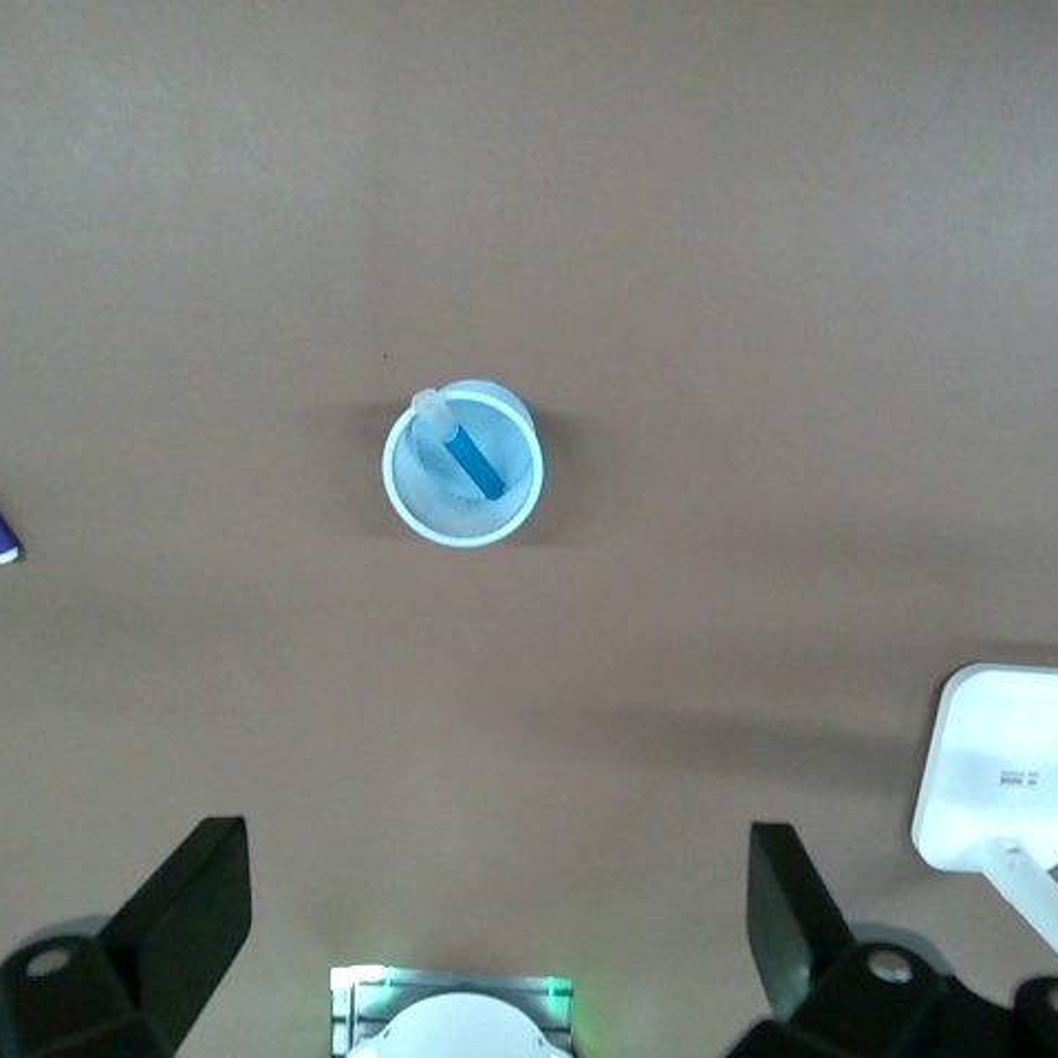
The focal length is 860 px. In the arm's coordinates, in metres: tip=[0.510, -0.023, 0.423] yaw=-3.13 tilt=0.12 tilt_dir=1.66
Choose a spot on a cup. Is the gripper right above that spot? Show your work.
Cup: at (514, 508)
Spot straight below the gripper: (532, 498)
Offset right in the image: about -0.011 m
Offset up in the image: about -0.009 m
Image right, in the arm's axes = (cos(yaw), sin(yaw)) = (cos(-3.13), sin(-3.13)) = (-1.000, -0.012)
Image up, in the arm's axes = (-sin(yaw), cos(yaw)) = (0.012, -1.000)
Move = offset right * image right + offset up * image up = -0.011 * (-1.000, -0.012) + (-0.009) * (0.012, -1.000) = (0.011, 0.009) m
Goal = tip + move = (0.510, -0.023) + (0.011, 0.009) = (0.521, -0.014) m
Distance to move = sqrt(0.011^2 + 0.009^2) = 0.014 m
Lined up (within 0.02 m)? 0.014 < 0.02, so yes
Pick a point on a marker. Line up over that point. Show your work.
Marker: at (468, 457)
Spot straight below the gripper: (532, 498)
Offset right in the image: about -0.041 m
Offset up in the image: about 0.016 m
Image right, in the arm's axes = (cos(yaw), sin(yaw)) = (cos(-3.13), sin(-3.13)) = (-1.000, -0.012)
Image up, in the arm's axes = (-sin(yaw), cos(yaw)) = (0.012, -1.000)
Move = offset right * image right + offset up * image up = -0.041 * (-1.000, -0.012) + 0.016 * (0.012, -1.000) = (0.041, -0.016) m
Goal = tip + move = (0.510, -0.023) + (0.041, -0.016) = (0.551, -0.039) m
Distance to move = sqrt(0.041^2 + (-0.016)^2) = 0.044 m
Lined up before moving (within 0.02 m)? 0.044 >= 0.02, so no
